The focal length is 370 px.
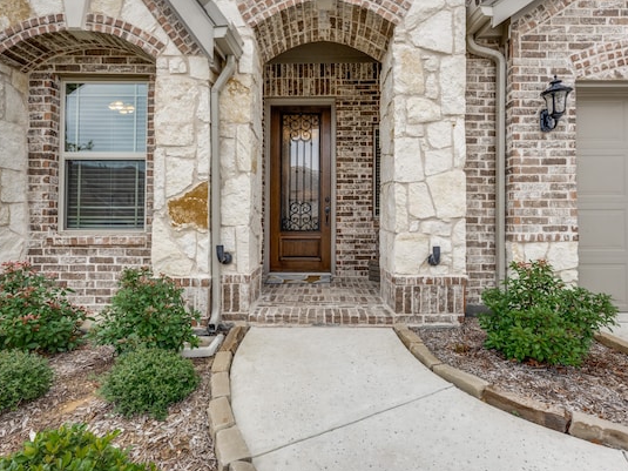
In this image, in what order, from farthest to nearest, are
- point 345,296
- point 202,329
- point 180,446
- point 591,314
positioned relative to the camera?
point 345,296 > point 202,329 > point 591,314 > point 180,446

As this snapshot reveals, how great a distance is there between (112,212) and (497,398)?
369cm

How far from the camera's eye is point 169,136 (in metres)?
3.21

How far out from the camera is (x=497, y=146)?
3593 millimetres

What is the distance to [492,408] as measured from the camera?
2115mm

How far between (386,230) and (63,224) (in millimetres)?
3234

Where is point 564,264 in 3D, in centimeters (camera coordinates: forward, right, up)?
(351, 239, -28)

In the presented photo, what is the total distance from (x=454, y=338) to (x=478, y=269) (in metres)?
0.95

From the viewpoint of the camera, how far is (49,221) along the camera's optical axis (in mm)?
3671

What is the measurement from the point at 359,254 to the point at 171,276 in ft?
8.44

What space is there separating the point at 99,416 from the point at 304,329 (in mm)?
1629

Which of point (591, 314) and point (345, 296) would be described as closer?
point (591, 314)

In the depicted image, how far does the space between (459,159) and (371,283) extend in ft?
6.36

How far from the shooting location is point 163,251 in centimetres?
324

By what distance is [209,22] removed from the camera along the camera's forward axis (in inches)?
115

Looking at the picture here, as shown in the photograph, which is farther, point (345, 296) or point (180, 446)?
point (345, 296)

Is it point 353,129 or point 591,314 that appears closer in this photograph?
point 591,314

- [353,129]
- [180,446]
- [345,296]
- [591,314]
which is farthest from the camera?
[353,129]

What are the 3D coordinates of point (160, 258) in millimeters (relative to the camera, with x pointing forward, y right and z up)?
(3243, -1329, -202)

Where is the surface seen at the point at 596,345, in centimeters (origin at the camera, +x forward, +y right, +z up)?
(301, 232, -90)

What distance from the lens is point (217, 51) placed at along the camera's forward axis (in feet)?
10.4

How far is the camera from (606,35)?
3.49 metres

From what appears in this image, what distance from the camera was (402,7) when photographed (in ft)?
10.7
